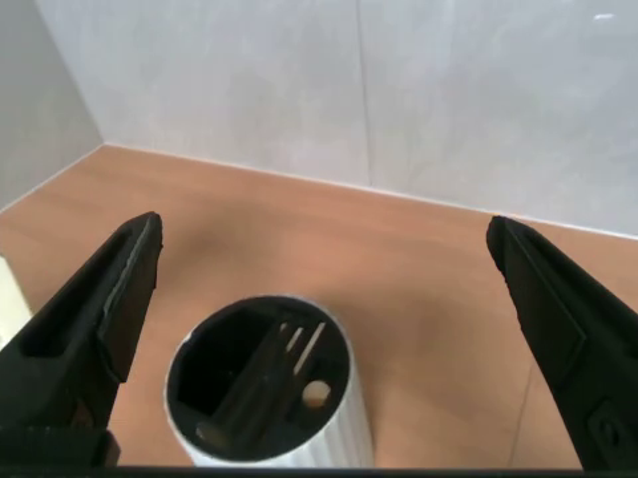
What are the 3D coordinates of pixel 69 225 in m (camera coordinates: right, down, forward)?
(-0.536, -0.030, 0.900)

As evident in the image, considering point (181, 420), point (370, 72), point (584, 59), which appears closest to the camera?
point (181, 420)

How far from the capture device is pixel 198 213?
0.87m

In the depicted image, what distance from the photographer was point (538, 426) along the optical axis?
46.5cm

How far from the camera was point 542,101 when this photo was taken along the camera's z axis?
573 millimetres

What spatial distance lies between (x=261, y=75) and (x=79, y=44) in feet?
1.57

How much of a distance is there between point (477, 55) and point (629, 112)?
191mm

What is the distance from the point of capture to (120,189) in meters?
1.00

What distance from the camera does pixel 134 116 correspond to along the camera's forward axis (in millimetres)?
1056

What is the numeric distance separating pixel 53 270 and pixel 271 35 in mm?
587

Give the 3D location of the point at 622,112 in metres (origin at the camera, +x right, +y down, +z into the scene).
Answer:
(0.365, -0.153, 0.536)

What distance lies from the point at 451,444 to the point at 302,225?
0.44 meters

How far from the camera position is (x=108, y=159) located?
1093 millimetres

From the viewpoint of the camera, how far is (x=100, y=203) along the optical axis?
95.2 cm

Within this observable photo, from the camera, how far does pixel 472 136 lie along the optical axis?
0.65 meters

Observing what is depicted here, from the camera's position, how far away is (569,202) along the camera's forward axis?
0.65 metres

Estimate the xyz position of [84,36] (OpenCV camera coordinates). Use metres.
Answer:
(-0.515, -0.446, 0.917)

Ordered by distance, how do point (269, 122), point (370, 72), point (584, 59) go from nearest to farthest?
point (584, 59) < point (370, 72) < point (269, 122)

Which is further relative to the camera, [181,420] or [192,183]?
[192,183]

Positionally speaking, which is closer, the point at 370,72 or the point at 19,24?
the point at 370,72

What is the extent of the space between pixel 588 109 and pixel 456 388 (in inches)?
15.00

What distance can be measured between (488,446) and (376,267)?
0.30 meters
